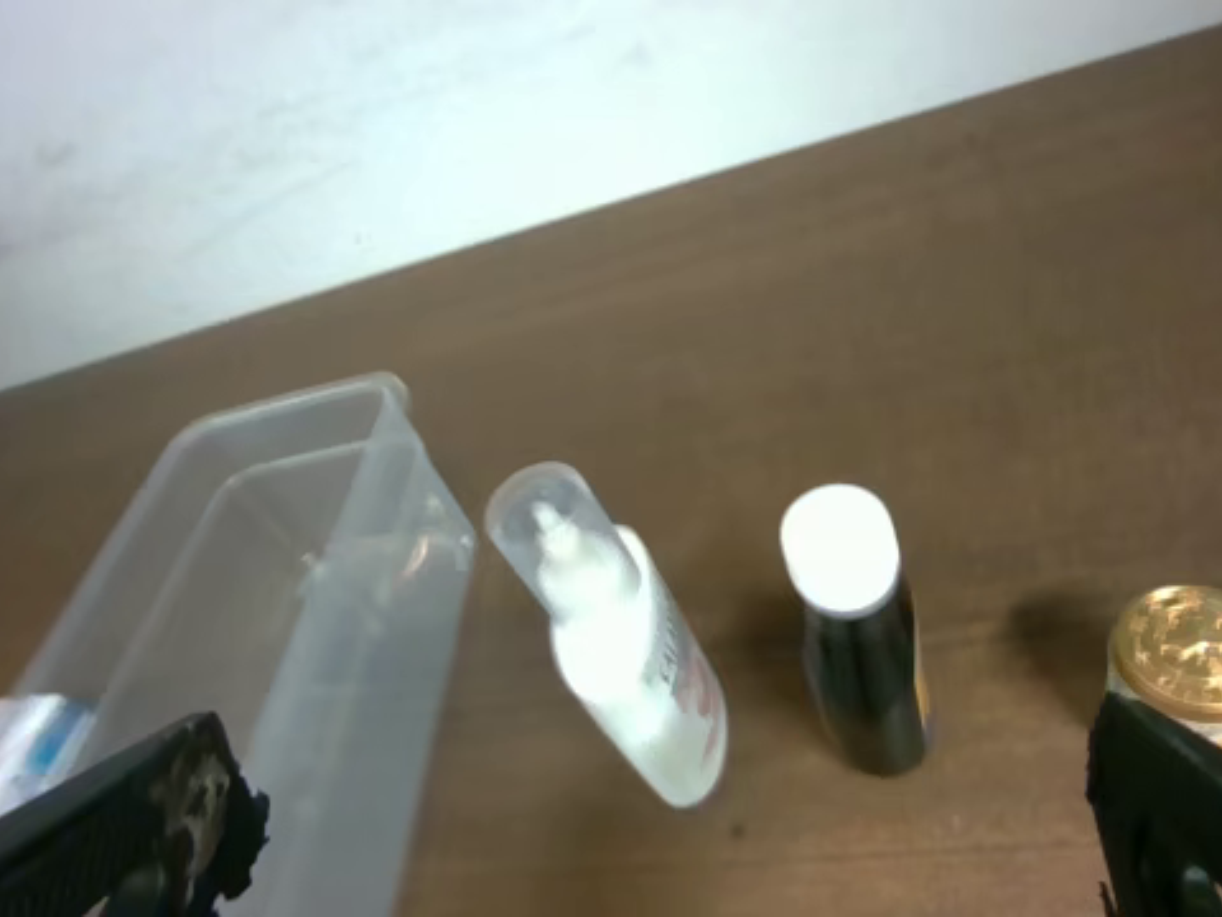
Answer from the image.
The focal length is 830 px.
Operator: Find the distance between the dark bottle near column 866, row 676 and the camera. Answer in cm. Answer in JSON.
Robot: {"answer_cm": 23.7}
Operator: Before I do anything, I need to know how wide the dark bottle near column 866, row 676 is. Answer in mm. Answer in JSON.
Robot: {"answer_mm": 32}
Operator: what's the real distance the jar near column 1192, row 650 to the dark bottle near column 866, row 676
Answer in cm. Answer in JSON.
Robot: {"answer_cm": 9.1}
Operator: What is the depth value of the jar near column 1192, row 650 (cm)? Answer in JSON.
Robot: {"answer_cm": 23.1}
